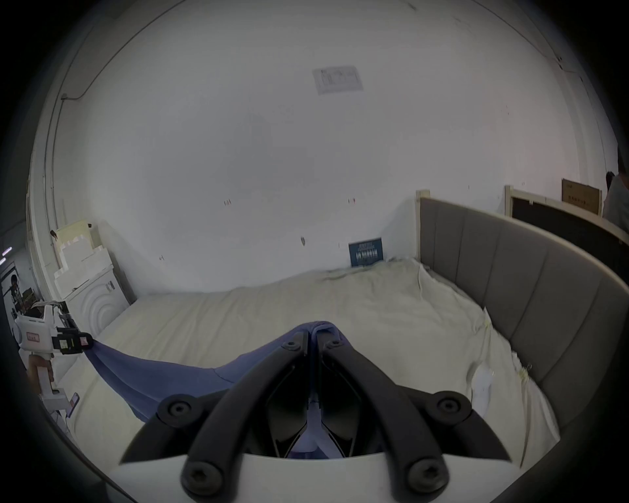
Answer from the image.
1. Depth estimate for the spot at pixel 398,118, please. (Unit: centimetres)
roughly 70.9 cm
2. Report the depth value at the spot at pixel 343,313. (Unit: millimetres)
roughly 616 mm
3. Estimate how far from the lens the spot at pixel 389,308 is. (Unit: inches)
roughly 22.3 in
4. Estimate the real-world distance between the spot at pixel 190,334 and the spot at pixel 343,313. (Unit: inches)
roughly 25.1 in
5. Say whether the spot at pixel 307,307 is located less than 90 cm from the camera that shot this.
yes
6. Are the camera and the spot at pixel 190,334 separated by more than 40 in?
no
